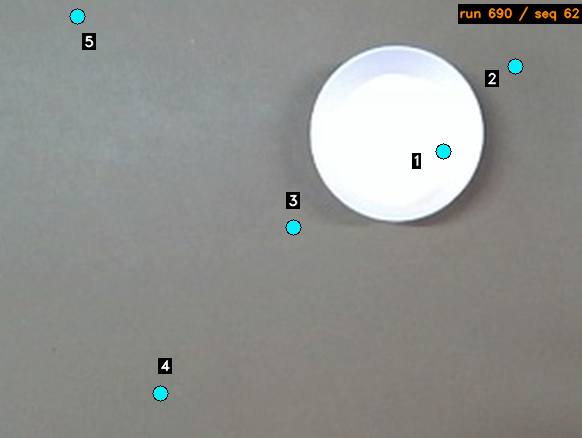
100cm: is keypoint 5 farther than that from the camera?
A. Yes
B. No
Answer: B
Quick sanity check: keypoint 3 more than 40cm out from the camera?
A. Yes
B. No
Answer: A
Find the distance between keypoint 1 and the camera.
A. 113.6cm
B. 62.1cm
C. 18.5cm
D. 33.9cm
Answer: B
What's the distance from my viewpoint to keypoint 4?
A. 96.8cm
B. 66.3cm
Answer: B
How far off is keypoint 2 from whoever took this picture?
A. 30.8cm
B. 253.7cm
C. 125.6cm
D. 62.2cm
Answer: D
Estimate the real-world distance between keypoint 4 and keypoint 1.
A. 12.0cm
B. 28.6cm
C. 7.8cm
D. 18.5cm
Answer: B
